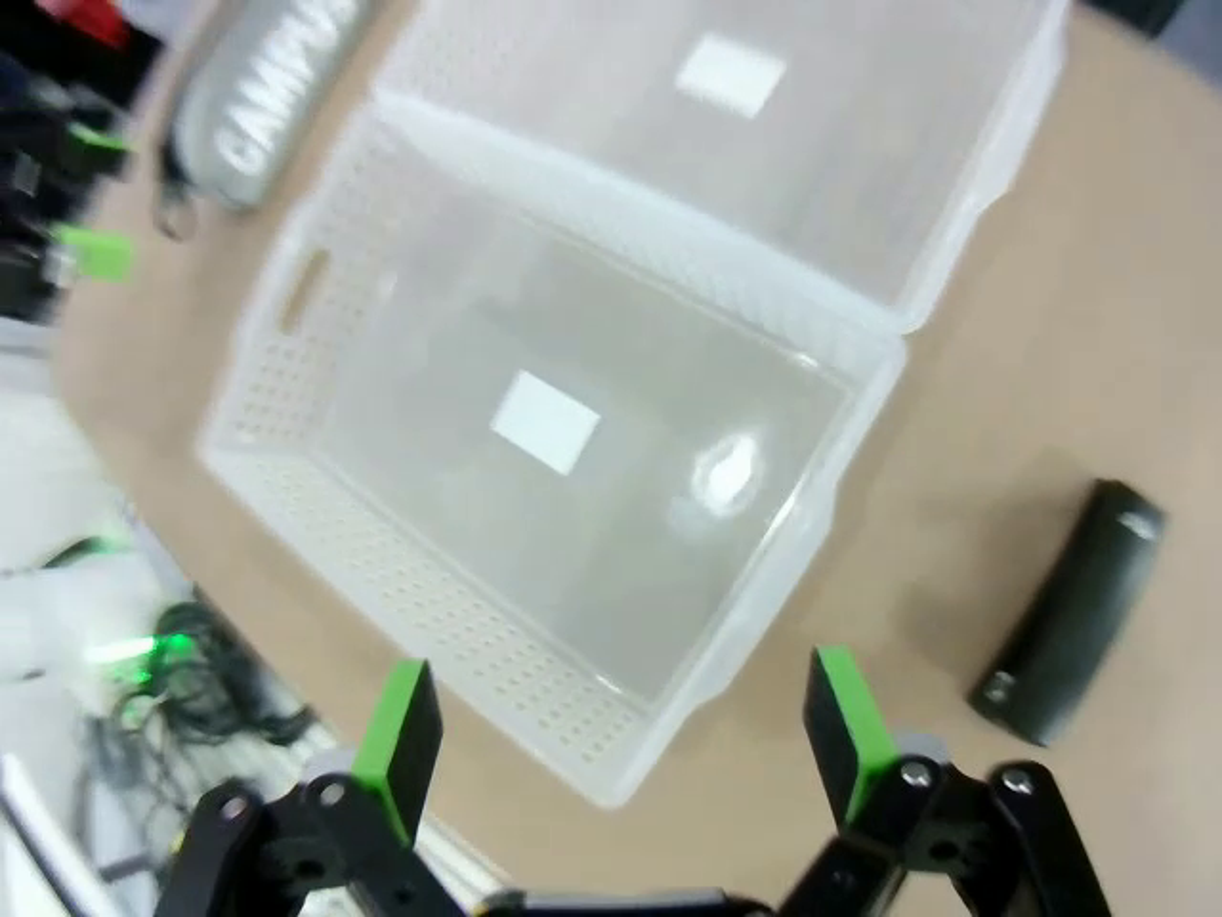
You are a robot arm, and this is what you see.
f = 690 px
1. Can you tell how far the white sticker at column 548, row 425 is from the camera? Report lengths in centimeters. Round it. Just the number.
35
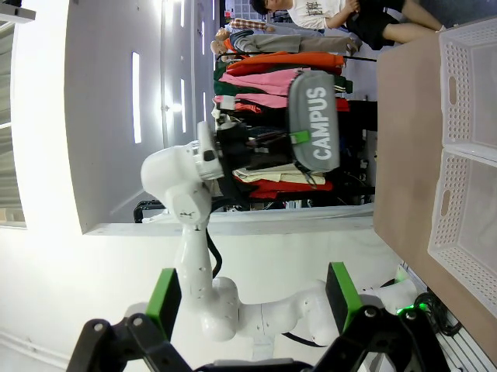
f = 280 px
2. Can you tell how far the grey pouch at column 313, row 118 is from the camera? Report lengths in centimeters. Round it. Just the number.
54
